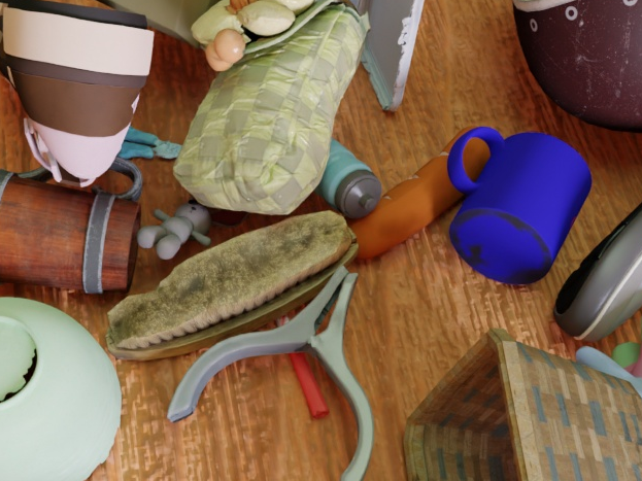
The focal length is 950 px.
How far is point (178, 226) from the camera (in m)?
0.686
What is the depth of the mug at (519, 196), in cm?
70.7
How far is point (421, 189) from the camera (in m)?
0.719
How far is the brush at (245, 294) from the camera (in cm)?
67.2
